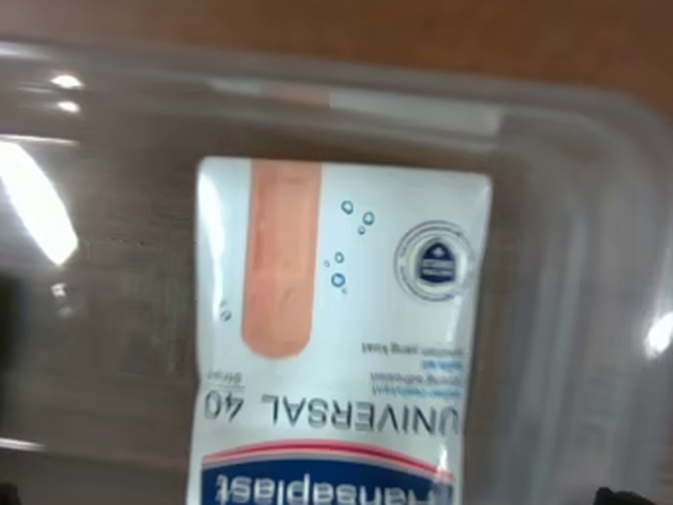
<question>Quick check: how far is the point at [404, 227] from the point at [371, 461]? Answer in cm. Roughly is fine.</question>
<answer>7</answer>
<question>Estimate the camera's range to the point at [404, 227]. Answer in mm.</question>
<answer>179</answer>
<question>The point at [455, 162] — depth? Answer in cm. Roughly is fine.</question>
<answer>22</answer>
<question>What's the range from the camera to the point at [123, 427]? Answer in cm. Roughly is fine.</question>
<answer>23</answer>
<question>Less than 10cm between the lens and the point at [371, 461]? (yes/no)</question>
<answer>no</answer>
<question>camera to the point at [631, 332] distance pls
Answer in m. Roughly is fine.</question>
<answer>0.22</answer>
